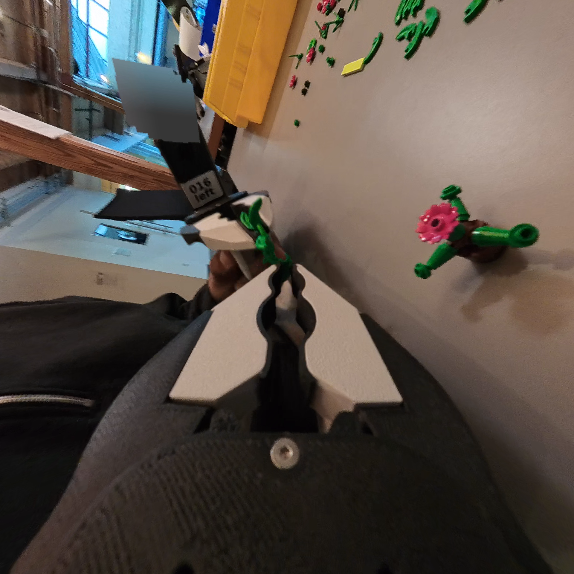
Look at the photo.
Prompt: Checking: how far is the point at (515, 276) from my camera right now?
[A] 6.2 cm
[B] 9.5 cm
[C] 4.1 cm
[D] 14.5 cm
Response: B

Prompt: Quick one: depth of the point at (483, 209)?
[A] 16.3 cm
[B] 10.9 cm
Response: B

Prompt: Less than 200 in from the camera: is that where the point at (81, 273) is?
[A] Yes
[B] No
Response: A

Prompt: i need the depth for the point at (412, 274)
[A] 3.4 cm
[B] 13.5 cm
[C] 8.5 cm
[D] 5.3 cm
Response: B

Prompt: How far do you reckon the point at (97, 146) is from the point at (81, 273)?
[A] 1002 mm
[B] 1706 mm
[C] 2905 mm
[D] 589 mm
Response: C

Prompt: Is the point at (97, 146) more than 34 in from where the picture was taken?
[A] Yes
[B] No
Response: A

